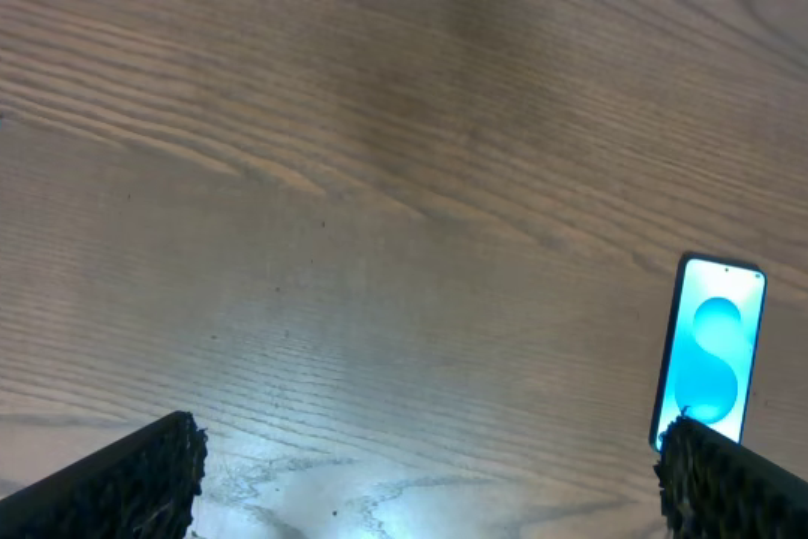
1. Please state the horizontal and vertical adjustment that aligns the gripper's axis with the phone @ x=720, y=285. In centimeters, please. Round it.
To center the phone @ x=720, y=285 on the tool axis, the gripper moves 23 cm to the right and 11 cm down.
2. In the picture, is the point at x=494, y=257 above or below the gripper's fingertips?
In the picture, the point at x=494, y=257 is above the gripper's fingertips.
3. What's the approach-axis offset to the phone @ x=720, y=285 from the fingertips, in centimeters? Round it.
The along-axis distance from the fingertips to the phone @ x=720, y=285 works out to 27 cm.
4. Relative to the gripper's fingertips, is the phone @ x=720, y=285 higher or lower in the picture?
The phone @ x=720, y=285 is higher in the picture.
